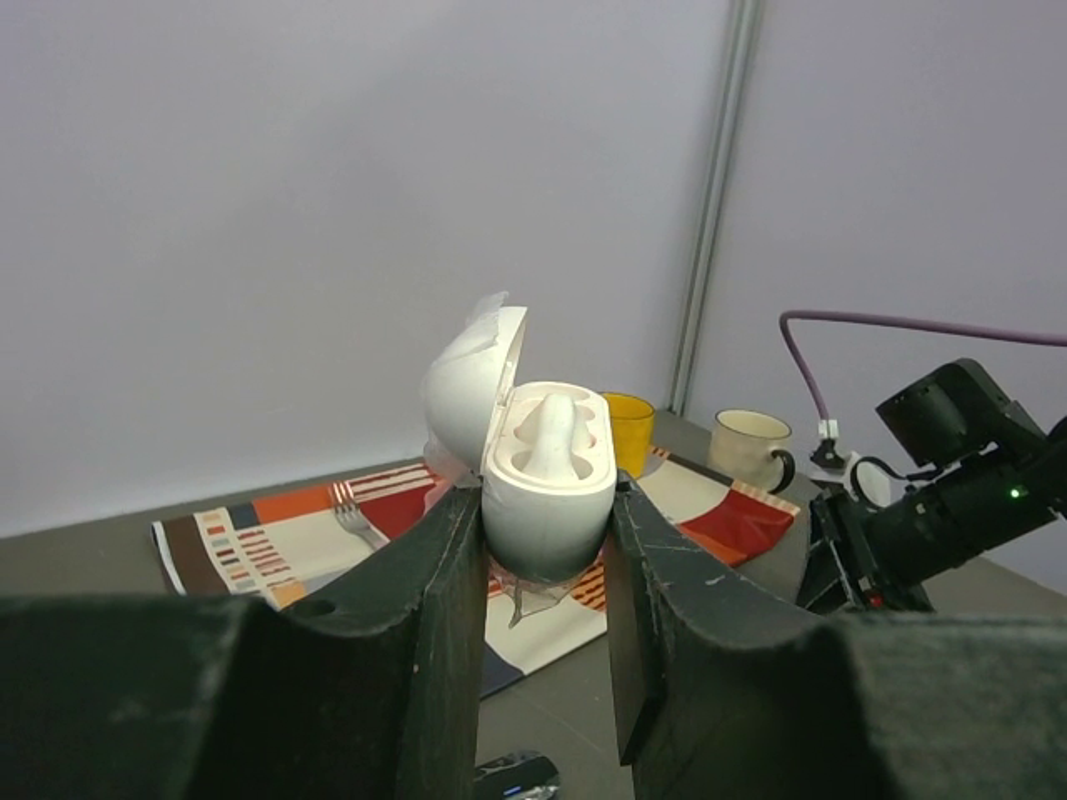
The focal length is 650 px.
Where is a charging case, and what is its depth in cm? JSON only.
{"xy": [536, 440], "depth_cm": 12.1}
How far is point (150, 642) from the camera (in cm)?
3.3
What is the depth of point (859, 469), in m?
0.531
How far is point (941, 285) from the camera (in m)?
0.754
